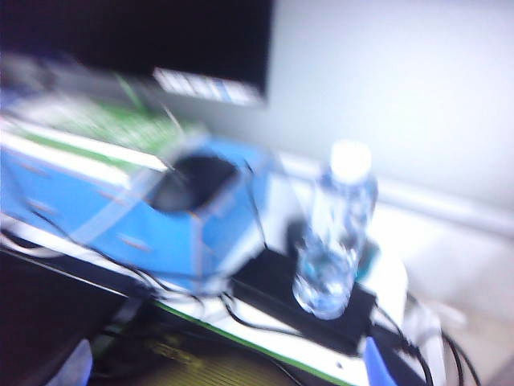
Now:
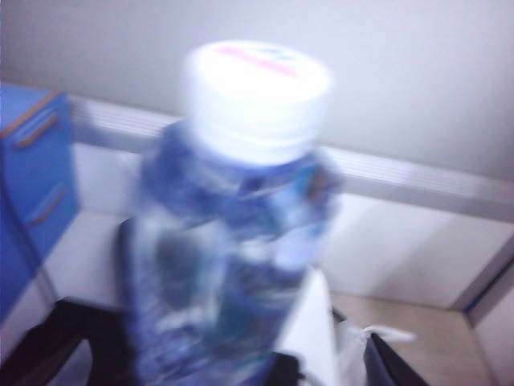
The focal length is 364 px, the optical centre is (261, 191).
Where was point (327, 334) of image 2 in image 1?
[400, 295]
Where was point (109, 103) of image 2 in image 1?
[292, 153]
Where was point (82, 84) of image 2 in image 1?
[281, 143]
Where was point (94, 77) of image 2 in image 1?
[287, 140]
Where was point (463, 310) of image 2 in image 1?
out of view
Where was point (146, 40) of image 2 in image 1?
[317, 123]
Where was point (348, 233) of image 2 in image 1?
[428, 244]
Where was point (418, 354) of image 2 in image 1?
[475, 339]
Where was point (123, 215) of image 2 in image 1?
[290, 214]
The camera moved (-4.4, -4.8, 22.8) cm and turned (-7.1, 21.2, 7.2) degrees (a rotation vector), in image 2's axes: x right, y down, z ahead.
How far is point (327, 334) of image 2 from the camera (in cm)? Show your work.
In image 1: (400, 295)
Lens distortion: small
Corrected for the turn = (400, 295) rotated by (7.1, -21.2, -7.2) degrees = (266, 234)
Parallax in y = 234 − 334 = -100 px
Pixels from centre = 234 − 191 = 43 px
Depth = (focal length × move down − pixels from centre × move ahead) ÷ parallax = (364 × (-4.8) − 43 × 22.8) ÷ (-100) = (-1747.2 − 980.4) ÷ (-100) = -2727.6 ÷ (-100) = 27.3 cm
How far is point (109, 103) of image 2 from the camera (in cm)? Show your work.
In image 1: (292, 153)
Lens distortion: small
Corrected for the turn = (292, 153) rotated by (7.1, -21.2, -7.2) degrees = (145, 109)
Parallax in x = 145 − 109 = 36 px
Pixels from centre = 145 − 261 = -116 px
Depth = (focal length × move right − pixels from centre × move ahead) ÷ parallax = (364 × (-4.4) − (-116) × 22.8) ÷ 36 = (-1601.6 − (-2644.8)) ÷ 36 = 1043.2 ÷ 36 = 29.0 cm
